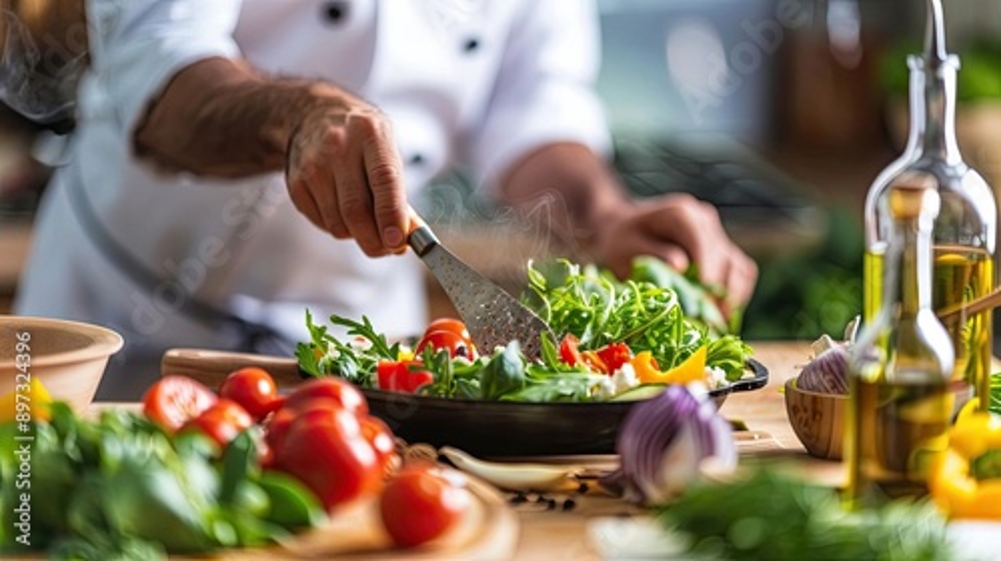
For the glass olive oil bottle at (901,363), is its width over 0.1 metres? -> No.
Looking at the red onion half at (671,443), how wide is it in metres? Digits only. -> 0.08
How long would the glass olive oil bottle at (901,363) be if I held it up to a ruler in metres? Digits only. -> 0.20
